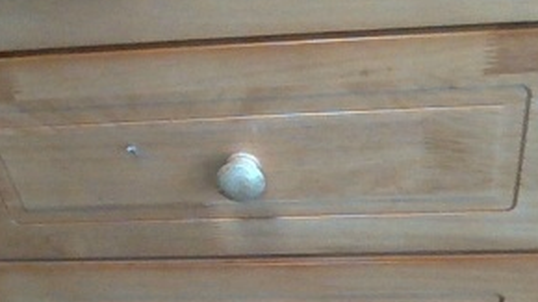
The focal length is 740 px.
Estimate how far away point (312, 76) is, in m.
0.352
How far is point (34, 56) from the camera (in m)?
0.360
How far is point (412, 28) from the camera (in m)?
0.334
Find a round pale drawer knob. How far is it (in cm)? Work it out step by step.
Pixel: (242, 178)
Endpoints: (241, 152), (241, 201)
Size in the image = 201 - 152 = 49 px
True size ~ 2.5 cm
Depth = focal length * true size / size in the image = 740 * 2.5 / 49 = 37.8 cm
